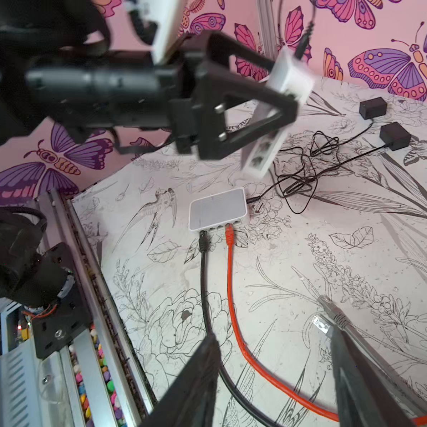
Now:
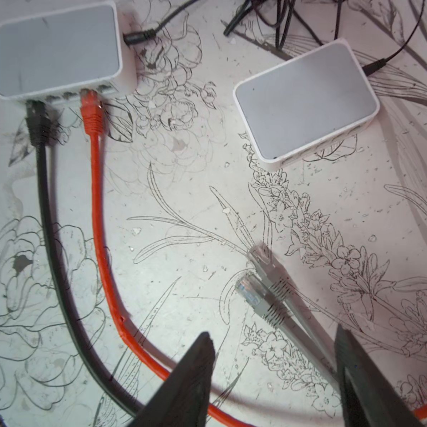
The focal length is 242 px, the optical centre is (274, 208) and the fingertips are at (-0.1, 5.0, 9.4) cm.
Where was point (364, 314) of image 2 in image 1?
[401, 339]
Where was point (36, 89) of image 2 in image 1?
[206, 225]
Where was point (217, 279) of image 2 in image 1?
[300, 319]
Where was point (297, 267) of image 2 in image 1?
[349, 309]
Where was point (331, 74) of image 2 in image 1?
[351, 205]
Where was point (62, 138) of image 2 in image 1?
[212, 248]
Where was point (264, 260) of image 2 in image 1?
[326, 304]
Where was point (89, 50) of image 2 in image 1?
[231, 207]
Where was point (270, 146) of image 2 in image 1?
[323, 243]
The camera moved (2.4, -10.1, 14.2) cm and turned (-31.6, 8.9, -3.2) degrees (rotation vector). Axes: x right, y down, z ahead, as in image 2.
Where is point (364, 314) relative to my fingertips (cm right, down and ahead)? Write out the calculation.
Same point in image 1: (401, 339)
Lens distortion: small
Without the rotation = (401, 339) rotated by (31.6, -8.9, 3.2) degrees = (341, 196)
Shift in y = 196 - 314 = -118 px
Pixels from centre = 196 - 208 = -12 px
Depth = (focal length × move down - pixels from centre × move ahead) / shift = (242 × (-10.1) - (-12) × 14.2) / (-118) = (-2444.2 - (-170.4)) / (-118) = -2273.8 / (-118) = 19.3 cm
Right of the camera ≈ 7.2 cm
Down from the camera ≈ 7.9 cm
From the fingertips = (right, down, depth) - fingertips = (7.2, 7.9, 19.3) - (-0.1, 5.0, 9.4) = (7.3, 2.9, 9.9) cm
If I closed now, would that point be between the fingertips? no
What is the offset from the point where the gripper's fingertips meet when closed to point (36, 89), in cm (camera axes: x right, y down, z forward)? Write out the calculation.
Same point in image 1: (206, 225)
Lens distortion: small
Without the rotation = (206, 225) rotated by (31.6, -8.9, 3.2) degrees = (153, 71)
Shift in x = 153 - 36 = 117 px
Pixels from centre = 153 - 274 = -121 px
Depth = (focal length × move right - pixels from centre × move ahead) / shift = (242 × 2.4 - (-121) × 14.2) / 117 = (580.8 - (-1718.2)) / 117 = 2299 / 117 = 19.6 cm
Right of the camera ≈ -19.3 cm
Down from the camera ≈ -9.1 cm
From the fingertips = (right, down, depth) - fingertips = (-19.3, -9.1, 19.6) - (-0.1, 5.0, 9.4) = (-19.2, -14.1, 10.2) cm
If I closed now, would that point be between the fingertips? no
